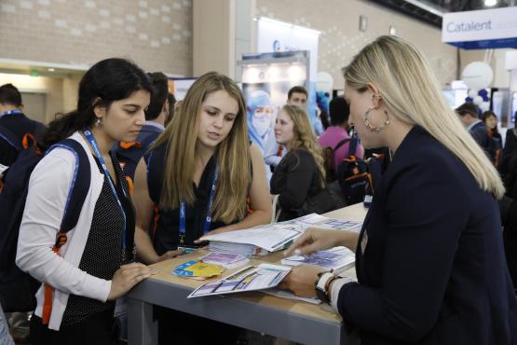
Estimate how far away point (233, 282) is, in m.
1.309
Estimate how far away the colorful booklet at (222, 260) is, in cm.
156.7
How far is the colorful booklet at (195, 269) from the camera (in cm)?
145.9
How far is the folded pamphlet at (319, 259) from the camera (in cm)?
160.1
